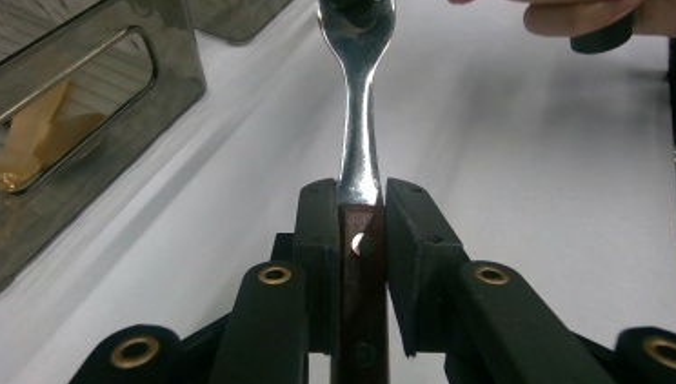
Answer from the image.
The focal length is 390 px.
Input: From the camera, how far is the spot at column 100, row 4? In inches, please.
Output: 5.6
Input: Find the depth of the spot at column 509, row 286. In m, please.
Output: 0.066
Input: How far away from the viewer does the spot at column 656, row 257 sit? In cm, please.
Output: 18.7
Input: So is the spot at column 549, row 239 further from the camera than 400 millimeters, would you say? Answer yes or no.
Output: No
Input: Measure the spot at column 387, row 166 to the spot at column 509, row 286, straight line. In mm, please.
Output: 142
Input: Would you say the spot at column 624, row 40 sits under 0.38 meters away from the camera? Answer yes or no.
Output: Yes
